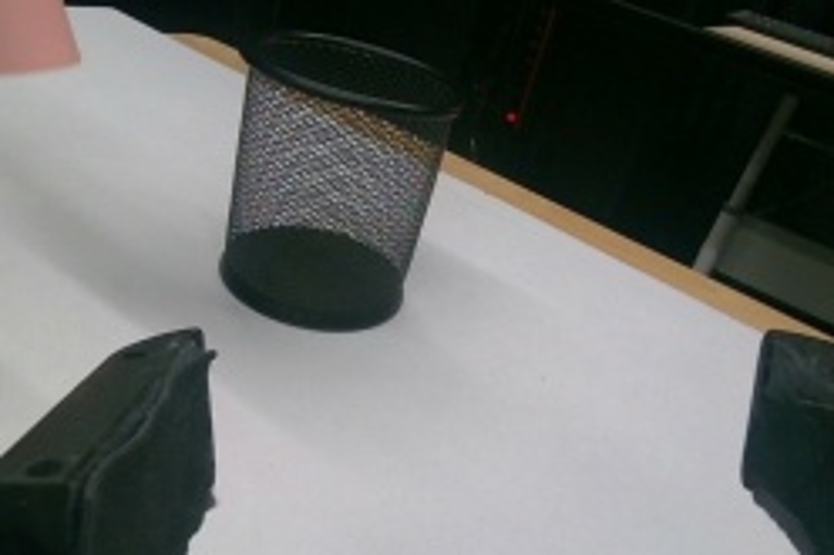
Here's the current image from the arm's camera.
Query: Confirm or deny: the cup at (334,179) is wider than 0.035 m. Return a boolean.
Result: true
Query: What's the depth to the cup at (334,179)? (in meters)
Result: 0.272 m
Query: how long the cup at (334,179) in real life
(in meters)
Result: 0.127 m
